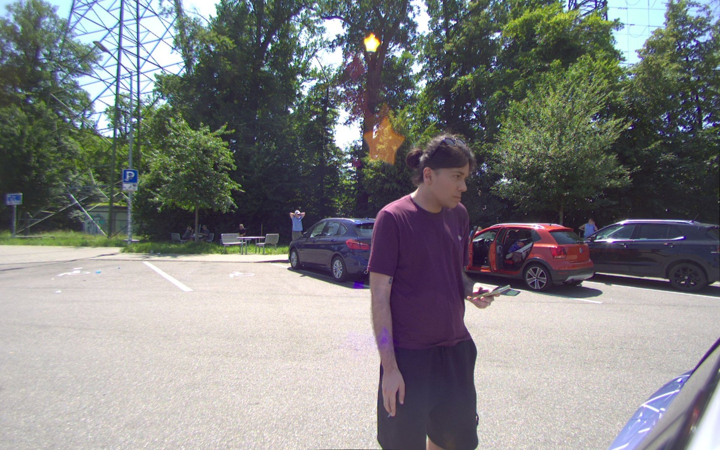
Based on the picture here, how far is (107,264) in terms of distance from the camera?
1246 centimetres

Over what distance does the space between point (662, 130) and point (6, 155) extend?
139ft

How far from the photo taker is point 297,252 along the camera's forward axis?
11.3 meters

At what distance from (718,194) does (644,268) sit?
51.3ft

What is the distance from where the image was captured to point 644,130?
22.5 metres

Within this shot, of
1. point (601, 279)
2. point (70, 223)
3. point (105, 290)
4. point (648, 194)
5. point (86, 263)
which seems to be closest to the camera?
point (105, 290)

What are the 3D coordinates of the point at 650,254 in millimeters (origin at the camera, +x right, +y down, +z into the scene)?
(7103, 777, 8940)

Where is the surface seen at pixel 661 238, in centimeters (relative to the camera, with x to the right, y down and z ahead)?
(730, 40, 886)

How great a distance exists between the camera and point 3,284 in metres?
8.46

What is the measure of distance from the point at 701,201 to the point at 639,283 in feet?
50.4

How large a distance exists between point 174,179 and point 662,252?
60.6 ft

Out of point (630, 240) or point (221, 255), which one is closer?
point (630, 240)

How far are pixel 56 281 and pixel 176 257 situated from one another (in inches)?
213

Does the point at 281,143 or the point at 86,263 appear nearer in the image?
the point at 86,263

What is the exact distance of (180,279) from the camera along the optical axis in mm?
9300

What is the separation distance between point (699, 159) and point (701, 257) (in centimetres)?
1398

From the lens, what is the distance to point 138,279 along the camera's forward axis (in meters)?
9.16

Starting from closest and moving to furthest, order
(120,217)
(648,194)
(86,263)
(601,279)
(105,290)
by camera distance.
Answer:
(105,290), (601,279), (86,263), (648,194), (120,217)

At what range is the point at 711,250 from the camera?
26.8ft

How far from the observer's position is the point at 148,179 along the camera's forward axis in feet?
98.4

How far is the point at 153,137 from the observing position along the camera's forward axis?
28165 mm

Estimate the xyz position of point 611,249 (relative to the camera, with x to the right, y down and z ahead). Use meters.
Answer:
(6.59, 0.70, 9.58)

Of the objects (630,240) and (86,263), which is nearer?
(630,240)
